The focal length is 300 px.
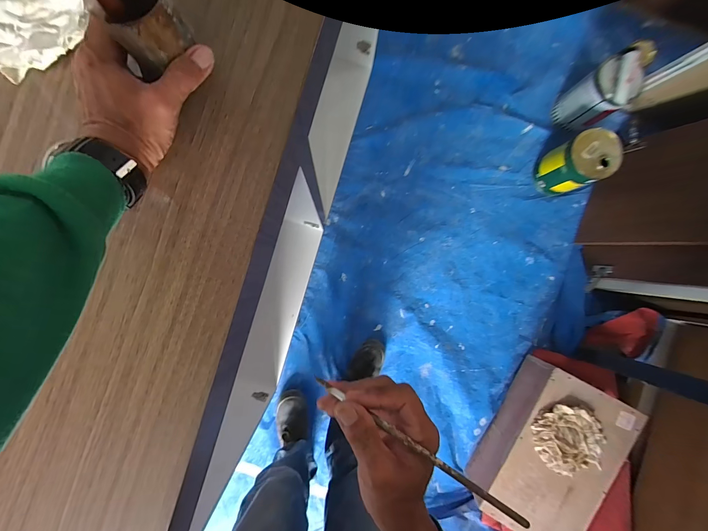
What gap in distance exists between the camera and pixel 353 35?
95.0 cm

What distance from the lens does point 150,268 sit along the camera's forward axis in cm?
30.8

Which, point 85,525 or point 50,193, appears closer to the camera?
point 50,193

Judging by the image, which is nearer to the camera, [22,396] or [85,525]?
[22,396]

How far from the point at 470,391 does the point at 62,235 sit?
1148 millimetres

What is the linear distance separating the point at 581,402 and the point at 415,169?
899 millimetres

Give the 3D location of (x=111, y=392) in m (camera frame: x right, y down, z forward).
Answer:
(-0.246, 0.129, 0.303)

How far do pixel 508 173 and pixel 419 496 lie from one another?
3.738 feet

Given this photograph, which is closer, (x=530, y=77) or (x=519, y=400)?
(x=519, y=400)

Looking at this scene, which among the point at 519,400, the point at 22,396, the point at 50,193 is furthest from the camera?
the point at 519,400

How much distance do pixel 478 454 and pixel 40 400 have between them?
1181 mm

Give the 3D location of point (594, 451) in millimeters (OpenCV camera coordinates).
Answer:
(696, 537, 859)

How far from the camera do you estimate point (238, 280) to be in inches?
12.33

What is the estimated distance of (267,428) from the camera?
1042 millimetres

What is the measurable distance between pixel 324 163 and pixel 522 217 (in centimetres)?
75.5

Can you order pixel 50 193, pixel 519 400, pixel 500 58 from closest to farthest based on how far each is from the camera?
pixel 50 193, pixel 519 400, pixel 500 58

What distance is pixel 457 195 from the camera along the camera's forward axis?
1.103 metres

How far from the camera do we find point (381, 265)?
1084 mm

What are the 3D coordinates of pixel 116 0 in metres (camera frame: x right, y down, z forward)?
(-0.189, -0.212, 0.239)

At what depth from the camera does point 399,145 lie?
3.592 feet

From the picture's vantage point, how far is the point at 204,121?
1.031ft

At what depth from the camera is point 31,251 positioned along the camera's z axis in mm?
184

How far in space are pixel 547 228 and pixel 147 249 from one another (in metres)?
1.238
